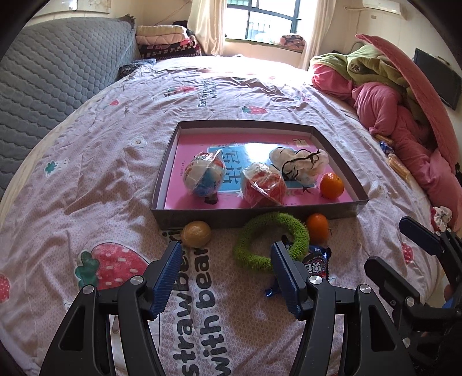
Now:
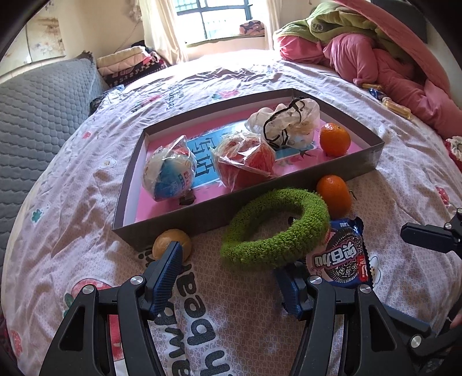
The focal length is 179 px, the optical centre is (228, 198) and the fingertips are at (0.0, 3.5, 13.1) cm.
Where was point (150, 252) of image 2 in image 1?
[174, 232]
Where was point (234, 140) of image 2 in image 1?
[262, 171]
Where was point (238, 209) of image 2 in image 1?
[248, 219]
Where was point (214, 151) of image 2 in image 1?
[245, 173]
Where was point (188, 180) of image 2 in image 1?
[218, 187]
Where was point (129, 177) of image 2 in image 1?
[164, 166]
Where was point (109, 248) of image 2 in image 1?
[134, 221]
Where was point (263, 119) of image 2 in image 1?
[284, 158]
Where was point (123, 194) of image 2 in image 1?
[159, 181]
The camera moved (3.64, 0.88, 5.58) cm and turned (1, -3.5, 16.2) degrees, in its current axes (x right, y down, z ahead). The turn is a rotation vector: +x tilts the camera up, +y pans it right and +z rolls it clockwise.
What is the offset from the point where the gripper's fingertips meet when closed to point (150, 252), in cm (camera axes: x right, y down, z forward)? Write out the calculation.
Match in image 1: (174, 232)
Lens distortion: too large to triangulate
Depth by eye ≈ 15.4 cm
Right of the camera ≈ -7.5 cm
Down from the camera ≈ 5.1 cm
Offset = (right, down, depth) − fingertips = (-7.5, 5.1, 15.4) − (0.0, 3.5, 13.1) = (-7.5, 1.6, 2.3) cm
Would the fingertips close on that exact spot? no
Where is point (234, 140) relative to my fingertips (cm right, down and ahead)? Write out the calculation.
Match in image 1: (262, 171)
Lens distortion: small
Without the rotation = (262, 171) rotated by (-1, 3.5, -16.2) degrees = (265, 164)
Disparity in x = 265 − 234 = 31 px
Pixels from centre = 265 − 228 = 37 px
Depth = (focal length × move right − pixels from centre × move ahead) ÷ disparity = (179 × 3.64 − 37 × 5.58) ÷ 31 = (651.56 − 206.46) ÷ 31 = 445.1 ÷ 31 = 14.4 cm
Right of the camera ≈ 0.5 cm
Down from the camera ≈ -4.9 cm
Offset = (right, down, depth) − fingertips = (0.5, -4.9, 14.4) − (0.0, 3.5, 13.1) = (0.5, -8.4, 1.3) cm
Would the fingertips close on that exact spot? no
